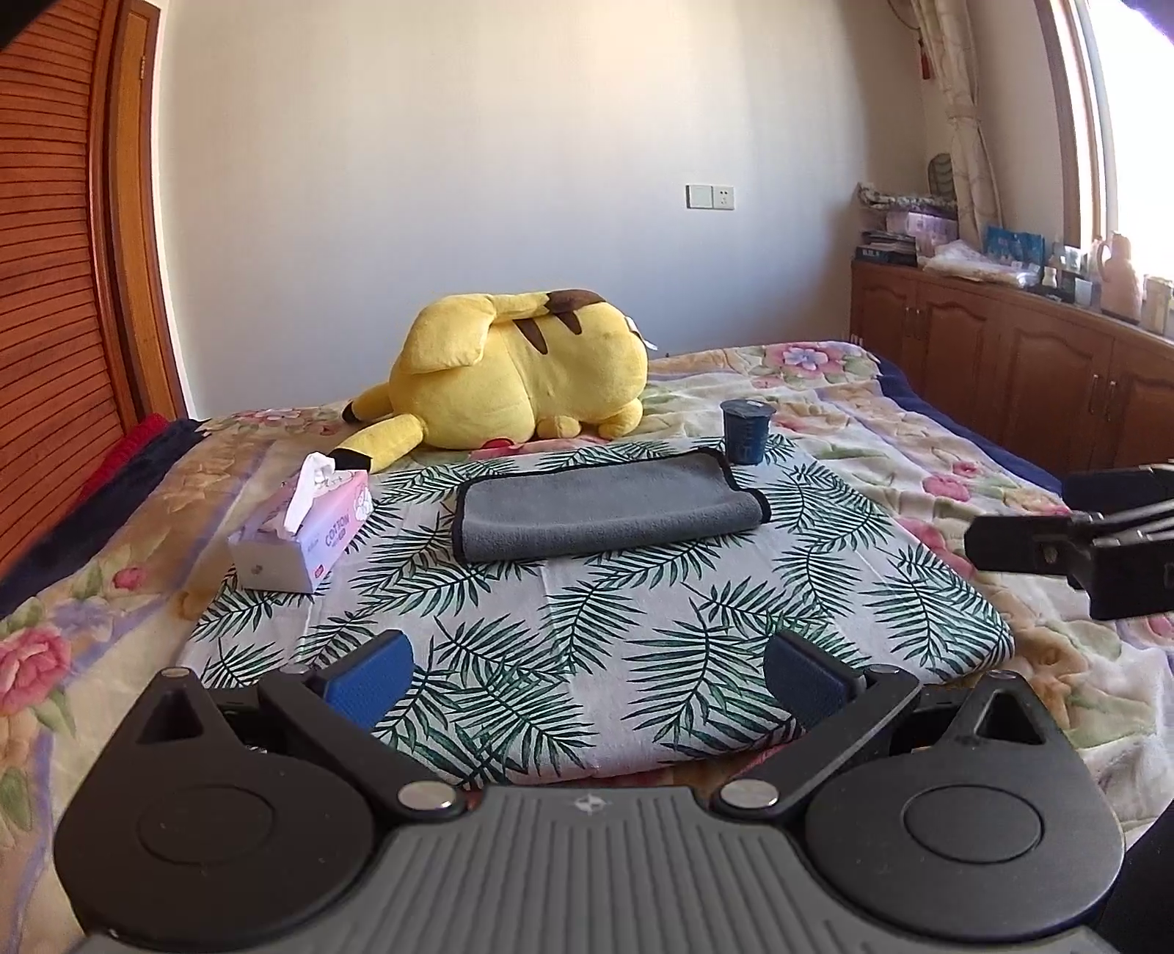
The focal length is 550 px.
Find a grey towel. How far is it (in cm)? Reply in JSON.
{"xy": [596, 508], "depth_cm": 52.9}
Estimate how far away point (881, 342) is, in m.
1.678
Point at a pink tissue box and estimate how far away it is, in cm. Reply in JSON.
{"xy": [271, 561], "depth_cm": 41.6}
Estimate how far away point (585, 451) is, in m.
0.685
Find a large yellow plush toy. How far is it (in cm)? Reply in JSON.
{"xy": [483, 369], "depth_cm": 72.0}
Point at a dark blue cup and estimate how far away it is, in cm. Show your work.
Location: (748, 419)
Opposite edges: (747, 398), (747, 464)
Apparent size = 464 - 398 = 66 px
True size ~ 8.0 cm
Distance = focal length * true size / apparent size = 550 * 8.0 / 66 = 66.7 cm
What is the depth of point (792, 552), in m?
0.466
